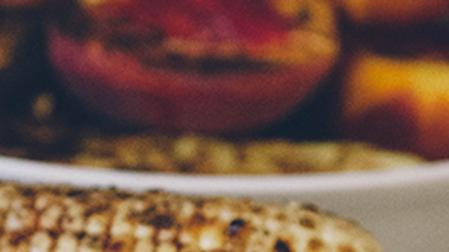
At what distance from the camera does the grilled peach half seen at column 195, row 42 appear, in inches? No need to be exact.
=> 18 inches
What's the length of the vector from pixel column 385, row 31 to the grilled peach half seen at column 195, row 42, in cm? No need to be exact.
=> 6 centimetres
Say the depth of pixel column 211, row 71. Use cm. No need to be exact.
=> 46 centimetres
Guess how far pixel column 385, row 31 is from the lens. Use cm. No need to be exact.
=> 51 centimetres
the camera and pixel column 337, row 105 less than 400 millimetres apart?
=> no
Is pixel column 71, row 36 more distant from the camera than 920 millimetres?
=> no
